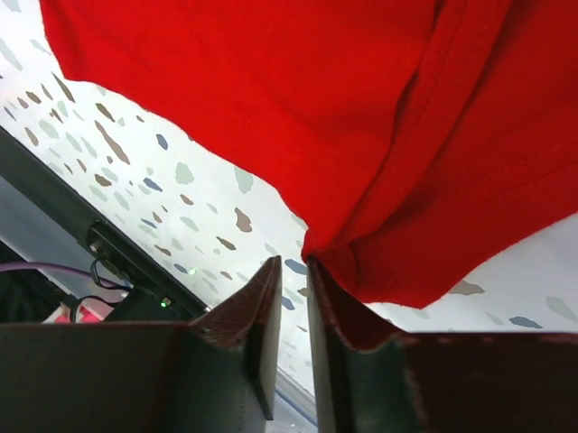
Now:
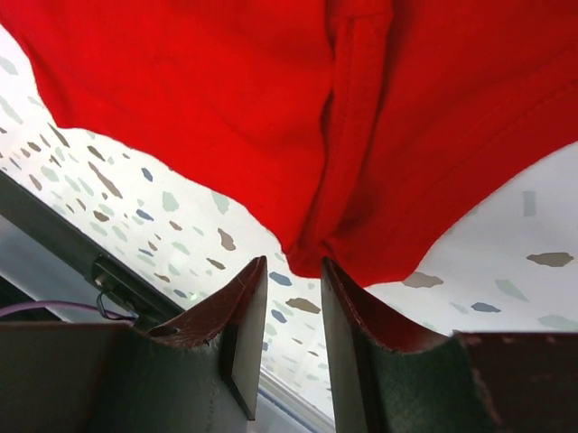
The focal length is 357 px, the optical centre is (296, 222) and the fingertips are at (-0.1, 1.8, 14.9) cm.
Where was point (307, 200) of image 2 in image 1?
[356, 192]
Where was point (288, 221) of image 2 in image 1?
[328, 211]
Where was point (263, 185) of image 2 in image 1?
[303, 169]
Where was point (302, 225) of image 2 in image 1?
[345, 217]
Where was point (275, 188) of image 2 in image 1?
[317, 174]
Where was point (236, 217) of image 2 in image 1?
[258, 198]
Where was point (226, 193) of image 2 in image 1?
[255, 172]
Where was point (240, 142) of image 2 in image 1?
[285, 118]
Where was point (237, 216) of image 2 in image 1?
[261, 197]
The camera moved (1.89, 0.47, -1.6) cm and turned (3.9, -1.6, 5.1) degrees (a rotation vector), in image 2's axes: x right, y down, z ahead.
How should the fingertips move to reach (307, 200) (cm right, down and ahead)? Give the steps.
Same point in image 1: (356, 192)
Lens distortion: small
With the camera's turn undone = (356, 192) rotated by (-3.9, 1.6, -5.1) degrees = (364, 211)
Shift in x = 364 - 307 = 57 px
Pixels from centre = 364 - 296 = 68 px
Depth = (focal length × move right - pixels from centre × move ahead) / shift = (357 × 1.89 - 68 × (-1.6)) / 57 = (674.73 - (-108.8)) / 57 = 783.53 / 57 = 13.7 cm
Right of the camera = (x - centre x) × depth / focal length = (307 - 296) × 13.7 / 357 = 0.4 cm
Down from the camera = (y - centre y) × depth / focal length = (200 - 222) × 13.7 / 357 = -0.8 cm
From the fingertips = (right, down, depth) - fingertips = (0.4, -0.8, 13.7) - (-0.1, 1.8, 14.9) = (0.5, -2.6, -1.2) cm
Between the fingers? no
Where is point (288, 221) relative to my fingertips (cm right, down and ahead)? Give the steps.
Same point in image 1: (328, 211)
Lens distortion: small
With the camera's turn undone = (328, 211) rotated by (-3.9, 1.6, -5.1) degrees = (338, 232)
Shift in x = 338 - 288 = 50 px
Pixels from centre = 338 - 296 = 42 px
Depth = (focal length × move right - pixels from centre × move ahead) / shift = (357 × 1.89 - 42 × (-1.6)) / 50 = (674.73 - (-67.2)) / 50 = 741.93 / 50 = 14.8 cm
Right of the camera = (x - centre x) × depth / focal length = (288 - 296) × 14.8 / 357 = -0.3 cm
Down from the camera = (y - centre y) × depth / focal length = (221 - 222) × 14.8 / 357 = 0.0 cm
From the fingertips = (right, down, depth) - fingertips = (-0.3, 0.0, 14.8) - (-0.1, 1.8, 14.9) = (-0.2, -1.8, -0.1) cm
Between the fingers? maybe
